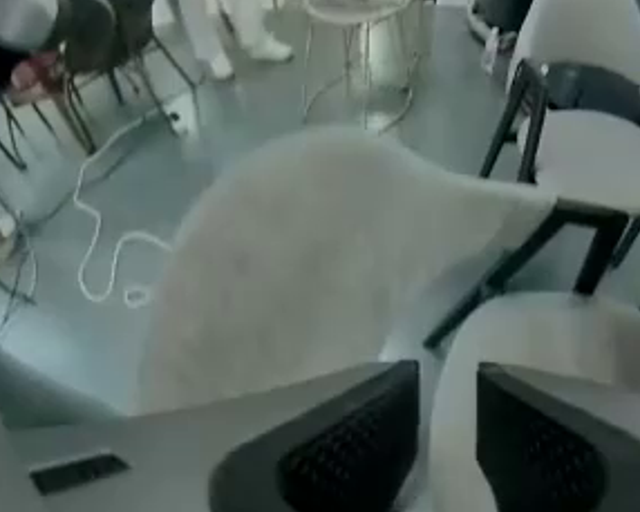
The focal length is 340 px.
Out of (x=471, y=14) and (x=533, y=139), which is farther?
(x=471, y=14)

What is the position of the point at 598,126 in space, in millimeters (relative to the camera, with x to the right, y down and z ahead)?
(710, -336, 630)

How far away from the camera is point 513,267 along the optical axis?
478mm

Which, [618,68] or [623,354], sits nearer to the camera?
[623,354]

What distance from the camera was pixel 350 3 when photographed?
3.258 feet

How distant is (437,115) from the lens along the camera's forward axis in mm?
1398

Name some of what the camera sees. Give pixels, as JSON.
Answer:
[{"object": "chair", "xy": [318, 267]}]

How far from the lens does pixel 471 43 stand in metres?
1.75

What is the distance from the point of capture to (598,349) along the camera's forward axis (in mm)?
403

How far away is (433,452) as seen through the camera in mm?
427

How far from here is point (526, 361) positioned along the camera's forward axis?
0.44m

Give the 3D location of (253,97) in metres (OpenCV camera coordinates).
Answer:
(-0.371, -0.779, 1.671)

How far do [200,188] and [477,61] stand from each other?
5.367 ft

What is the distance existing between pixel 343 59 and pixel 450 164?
3.479ft

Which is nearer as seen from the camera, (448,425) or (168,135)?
(448,425)

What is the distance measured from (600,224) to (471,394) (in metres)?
0.30

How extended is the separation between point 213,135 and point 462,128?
112.4cm

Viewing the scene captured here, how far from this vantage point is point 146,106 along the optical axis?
179.7 centimetres
